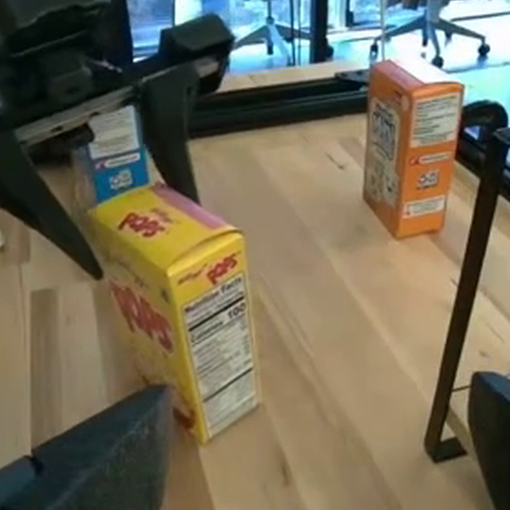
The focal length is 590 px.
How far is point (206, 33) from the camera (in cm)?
30.3
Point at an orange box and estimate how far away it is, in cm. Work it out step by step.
Location: (416, 95)
Opposite edges: (409, 236), (417, 63)
Apparent size = √((417 − 409)² + (236 − 63)²) = 173 px
Physical size ≈ 13.0 cm
Depth = focal length × physical size / apparent size = 590 × 13.0 / 173 = 44.3 cm
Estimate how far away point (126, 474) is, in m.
0.08
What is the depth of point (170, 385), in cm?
32.2
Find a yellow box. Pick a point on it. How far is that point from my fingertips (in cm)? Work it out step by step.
Where the fingertips would meet: pixel (326, 397), depth ≈ 10.9 cm
Yellow box: pixel (170, 246), depth ≈ 26.4 cm
Forward = object depth − fingertip depth = 26.4 − 10.9 = 15.5 cm
Right of the fingertips ≈ -5.4 cm
Down from the fingertips ≈ -4.1 cm
Total distance = √(forward² + right² + down²) = √(15.5² + (-5.4)² + (-4.1)²) = 16.9 cm
